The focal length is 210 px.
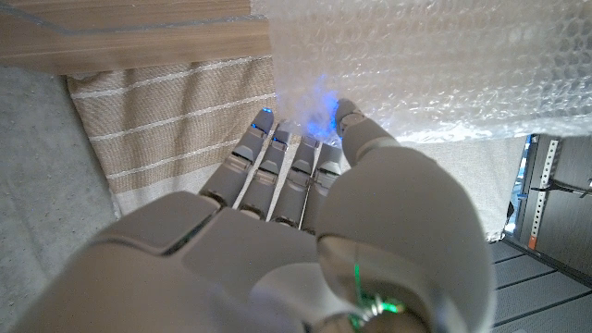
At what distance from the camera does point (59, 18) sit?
11.60 inches

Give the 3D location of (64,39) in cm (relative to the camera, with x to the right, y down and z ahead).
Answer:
(-41.2, -21.8, 36.0)

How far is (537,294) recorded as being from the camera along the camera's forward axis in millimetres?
1513

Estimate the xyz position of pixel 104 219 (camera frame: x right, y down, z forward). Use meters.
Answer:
(-0.617, 0.134, 0.651)

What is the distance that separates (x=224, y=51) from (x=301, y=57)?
1.650 ft

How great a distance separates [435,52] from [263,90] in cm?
59.7

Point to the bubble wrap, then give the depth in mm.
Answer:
[425,64], 129 mm

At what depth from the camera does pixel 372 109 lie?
5.24 inches

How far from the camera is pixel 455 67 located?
0.422 feet

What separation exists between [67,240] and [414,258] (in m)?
0.795

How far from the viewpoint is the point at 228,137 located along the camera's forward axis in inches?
26.84

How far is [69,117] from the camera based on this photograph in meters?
0.580

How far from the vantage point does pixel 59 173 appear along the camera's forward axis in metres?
0.530

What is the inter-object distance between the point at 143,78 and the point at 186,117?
140mm

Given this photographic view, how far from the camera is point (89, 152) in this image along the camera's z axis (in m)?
0.614

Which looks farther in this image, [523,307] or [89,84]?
[523,307]

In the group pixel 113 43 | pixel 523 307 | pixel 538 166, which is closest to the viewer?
pixel 113 43

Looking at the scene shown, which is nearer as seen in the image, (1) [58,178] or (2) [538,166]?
(1) [58,178]
